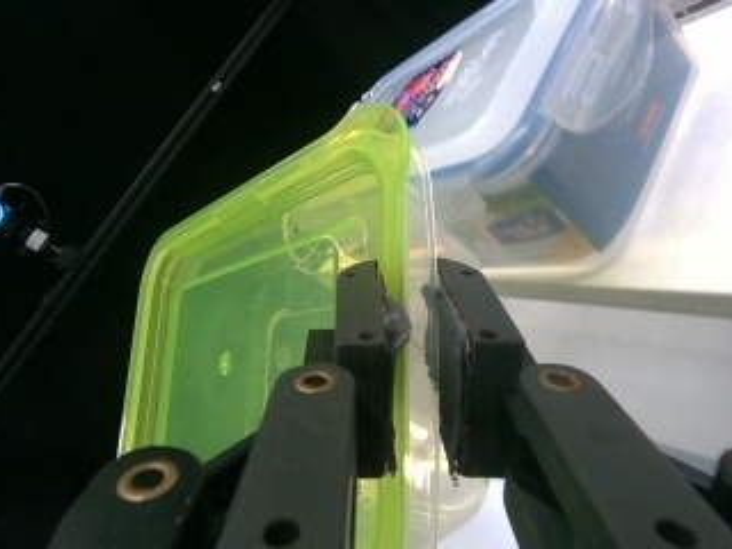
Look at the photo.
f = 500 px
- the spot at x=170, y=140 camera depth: 115.5 cm
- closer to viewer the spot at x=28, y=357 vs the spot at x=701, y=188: The spot at x=701, y=188
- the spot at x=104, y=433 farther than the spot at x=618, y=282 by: 93.6 cm
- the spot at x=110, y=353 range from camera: 111.3 cm
